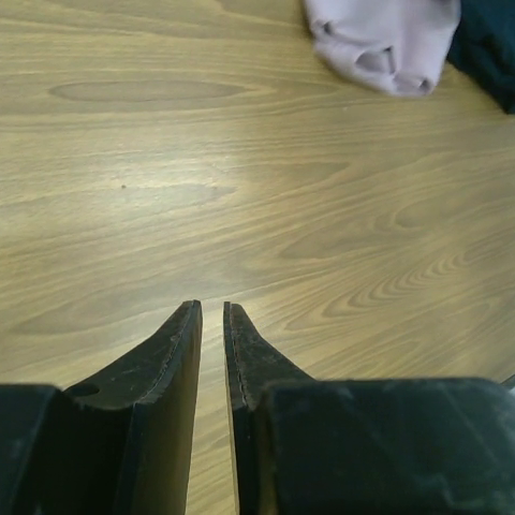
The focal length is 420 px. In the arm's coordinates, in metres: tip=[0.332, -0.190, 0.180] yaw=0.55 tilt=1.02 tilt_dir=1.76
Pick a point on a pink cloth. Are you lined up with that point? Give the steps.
Pink cloth: at (388, 45)
Going straight down, the gripper lands at: (102, 293)
Offset right in the image ≈ 0.257 m
Offset up in the image ≈ 0.230 m
Image right, in the arm's axes = (cos(yaw), sin(yaw)) = (cos(0.55), sin(0.55)) = (0.853, 0.523)
Image up, in the arm's axes = (-sin(yaw), cos(yaw)) = (-0.523, 0.853)
Move = offset right × image right + offset up × image up = 0.257 × (0.853, 0.523) + 0.230 × (-0.523, 0.853) = (0.099, 0.331) m
Target = tip + move = (0.332, -0.190) + (0.099, 0.331) = (0.431, 0.141) m
Distance to move = √(0.099² + 0.331²) = 0.345 m
Lined up (within 0.02 m)? 0.345 ≥ 0.02, so no
